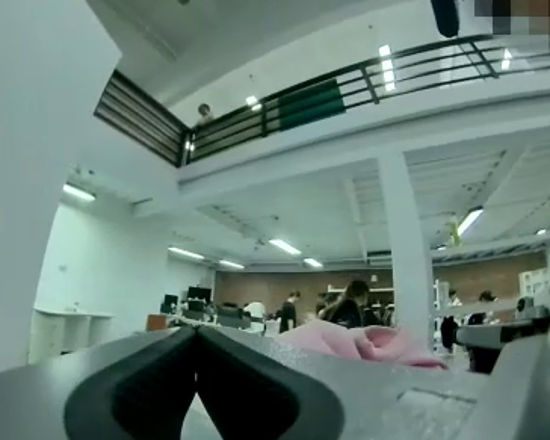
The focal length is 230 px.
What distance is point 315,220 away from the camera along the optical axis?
4.08 m

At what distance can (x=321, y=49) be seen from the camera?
4480mm

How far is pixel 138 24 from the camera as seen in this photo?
3.29 metres

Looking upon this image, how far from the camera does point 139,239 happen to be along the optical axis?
11.561 ft

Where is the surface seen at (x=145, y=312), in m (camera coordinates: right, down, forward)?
(-2.210, 1.726, 3.485)

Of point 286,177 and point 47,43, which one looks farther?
point 286,177

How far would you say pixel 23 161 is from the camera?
330mm

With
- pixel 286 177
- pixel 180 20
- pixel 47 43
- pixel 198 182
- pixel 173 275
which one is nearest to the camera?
pixel 47 43

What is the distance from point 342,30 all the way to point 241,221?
4.49m

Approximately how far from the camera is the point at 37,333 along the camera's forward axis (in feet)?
4.68

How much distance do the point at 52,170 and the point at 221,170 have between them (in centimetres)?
233.2

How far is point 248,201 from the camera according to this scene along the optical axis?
356.3cm

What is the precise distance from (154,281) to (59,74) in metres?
4.07

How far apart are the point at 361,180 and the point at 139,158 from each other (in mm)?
2816

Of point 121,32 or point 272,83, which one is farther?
point 272,83

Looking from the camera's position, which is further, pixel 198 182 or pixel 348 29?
pixel 348 29

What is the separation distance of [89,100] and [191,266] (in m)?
6.61

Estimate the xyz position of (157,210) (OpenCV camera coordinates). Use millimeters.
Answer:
(-1808, -134, 3227)

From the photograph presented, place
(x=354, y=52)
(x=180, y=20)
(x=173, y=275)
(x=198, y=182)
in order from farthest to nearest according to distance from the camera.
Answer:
(x=173, y=275), (x=354, y=52), (x=180, y=20), (x=198, y=182)

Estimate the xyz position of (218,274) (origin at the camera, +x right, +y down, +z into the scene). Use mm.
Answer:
(-1750, 1775, 7092)

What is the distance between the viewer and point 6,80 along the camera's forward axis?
25.6 cm

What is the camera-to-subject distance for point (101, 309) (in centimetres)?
265.7

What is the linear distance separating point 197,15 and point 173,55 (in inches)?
46.45
